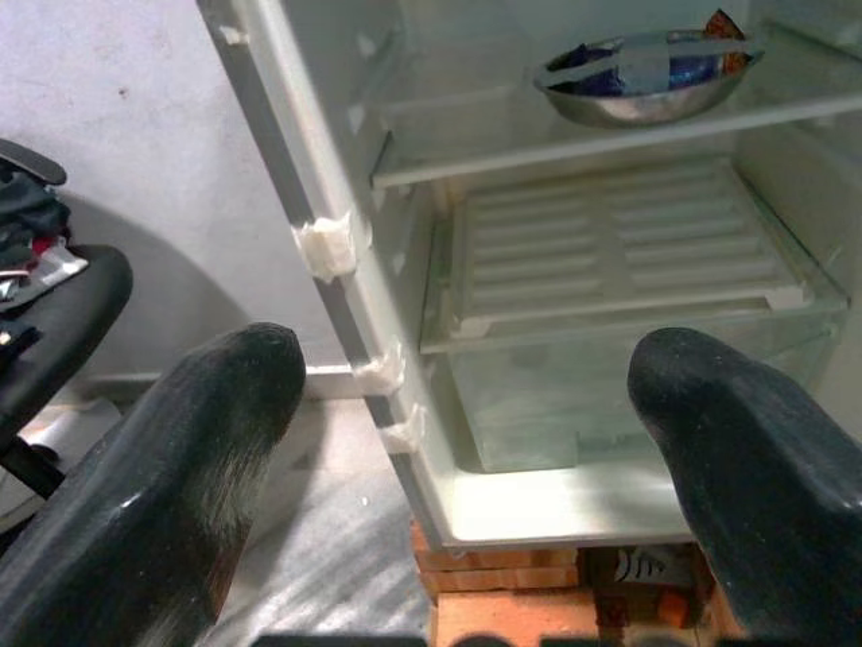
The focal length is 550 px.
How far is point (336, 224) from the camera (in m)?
0.356
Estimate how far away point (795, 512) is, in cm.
6.1
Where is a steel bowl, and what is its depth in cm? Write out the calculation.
Pixel: (668, 107)
Endpoints: (554, 107), (737, 85)
Size in pixels = sqrt((737 - 554)^2 + (107 - 85)^2) = 184 px
Real size ≈ 12.8 cm
Distance from the camera = focal length * real size / size in pixels = 550 * 12.8 / 184 = 38.3 cm
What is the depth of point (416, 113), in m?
0.420
